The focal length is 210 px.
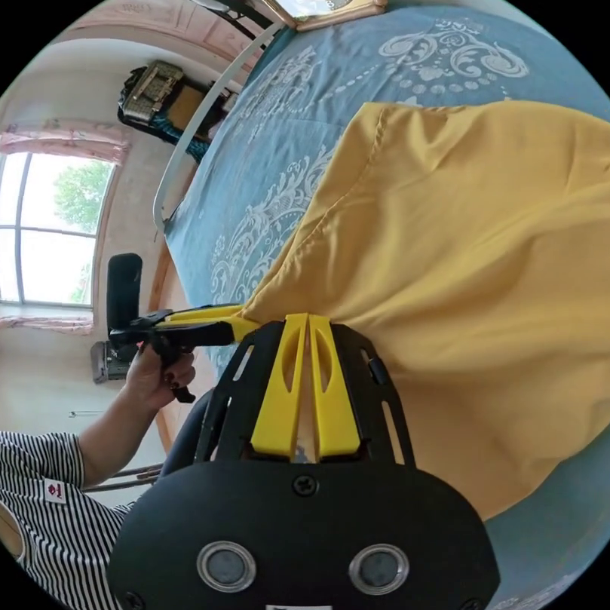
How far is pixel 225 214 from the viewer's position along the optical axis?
0.457 metres

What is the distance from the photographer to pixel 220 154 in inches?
21.82

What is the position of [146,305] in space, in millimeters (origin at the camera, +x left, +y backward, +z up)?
(3069, -3437, 43)

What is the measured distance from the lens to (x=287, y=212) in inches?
12.47

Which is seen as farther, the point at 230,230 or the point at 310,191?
the point at 230,230

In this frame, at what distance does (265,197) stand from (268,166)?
8.1 cm

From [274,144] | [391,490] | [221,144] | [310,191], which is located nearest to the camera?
[391,490]

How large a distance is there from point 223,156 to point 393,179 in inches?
22.74

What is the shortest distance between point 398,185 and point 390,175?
1.8 cm

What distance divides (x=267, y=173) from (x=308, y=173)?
12.0 centimetres

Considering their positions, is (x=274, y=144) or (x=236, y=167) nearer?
(x=274, y=144)

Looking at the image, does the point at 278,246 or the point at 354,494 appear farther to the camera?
the point at 278,246

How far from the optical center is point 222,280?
42.5 cm

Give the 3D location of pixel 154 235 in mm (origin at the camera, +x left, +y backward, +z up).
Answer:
(2474, -2887, 1187)

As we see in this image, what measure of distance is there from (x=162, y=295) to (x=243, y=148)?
3.956 m

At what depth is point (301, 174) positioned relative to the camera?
309mm

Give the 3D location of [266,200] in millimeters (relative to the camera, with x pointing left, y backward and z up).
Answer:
(70, -358, 190)

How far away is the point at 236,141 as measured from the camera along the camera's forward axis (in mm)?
498

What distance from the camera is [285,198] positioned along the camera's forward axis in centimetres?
32.5

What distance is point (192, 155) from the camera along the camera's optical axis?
224.3 centimetres

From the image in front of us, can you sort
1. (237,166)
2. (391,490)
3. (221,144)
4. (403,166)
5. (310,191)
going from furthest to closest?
(221,144), (237,166), (310,191), (403,166), (391,490)

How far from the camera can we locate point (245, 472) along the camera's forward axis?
0.044m

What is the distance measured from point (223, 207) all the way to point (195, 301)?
249mm
